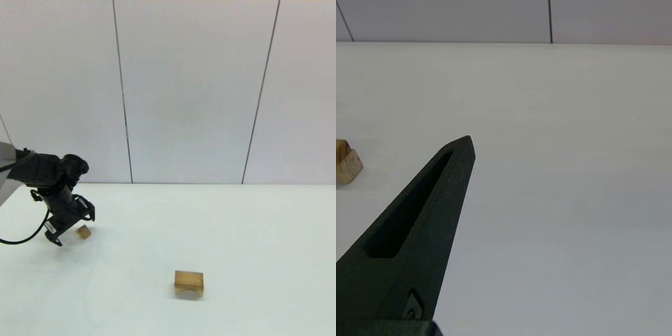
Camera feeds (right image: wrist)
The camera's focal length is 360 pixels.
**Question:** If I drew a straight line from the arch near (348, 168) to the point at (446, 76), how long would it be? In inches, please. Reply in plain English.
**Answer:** The 3D distance between the arch near (348, 168) and the point at (446, 76) comes to 10.1 in.

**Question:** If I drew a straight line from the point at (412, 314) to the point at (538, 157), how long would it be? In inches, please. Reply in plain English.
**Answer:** The 3D distance between the point at (412, 314) and the point at (538, 157) comes to 14.1 in.

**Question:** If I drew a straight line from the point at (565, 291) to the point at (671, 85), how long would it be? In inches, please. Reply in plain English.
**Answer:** The 3D distance between the point at (565, 291) and the point at (671, 85) comes to 15.3 in.

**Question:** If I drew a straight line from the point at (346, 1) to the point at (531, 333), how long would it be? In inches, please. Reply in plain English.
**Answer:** The 3D distance between the point at (346, 1) and the point at (531, 333) comes to 26.1 in.

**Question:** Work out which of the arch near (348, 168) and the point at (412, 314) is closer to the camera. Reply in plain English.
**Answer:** Looking at the arch near (348, 168) and the point at (412, 314), what sits nearer the lens is the point at (412, 314).

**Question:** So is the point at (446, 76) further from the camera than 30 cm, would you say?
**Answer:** yes

